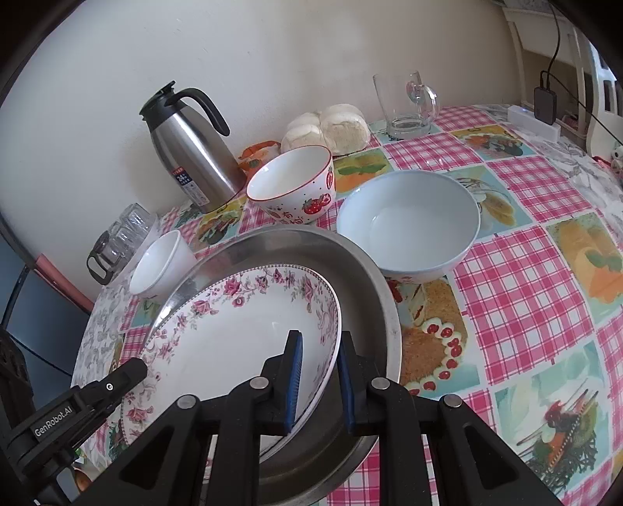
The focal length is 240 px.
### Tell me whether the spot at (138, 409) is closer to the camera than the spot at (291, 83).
Yes

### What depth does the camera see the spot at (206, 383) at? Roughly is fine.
Approximately 162 mm

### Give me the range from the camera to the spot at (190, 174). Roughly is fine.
Approximately 372 mm

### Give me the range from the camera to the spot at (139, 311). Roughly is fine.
Approximately 348 mm

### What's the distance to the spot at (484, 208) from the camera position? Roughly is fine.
Approximately 203 mm

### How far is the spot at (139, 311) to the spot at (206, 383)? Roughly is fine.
Approximately 300 mm

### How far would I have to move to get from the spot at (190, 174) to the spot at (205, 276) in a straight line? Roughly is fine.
Approximately 266 mm

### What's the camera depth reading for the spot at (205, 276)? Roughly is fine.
Approximately 226 mm

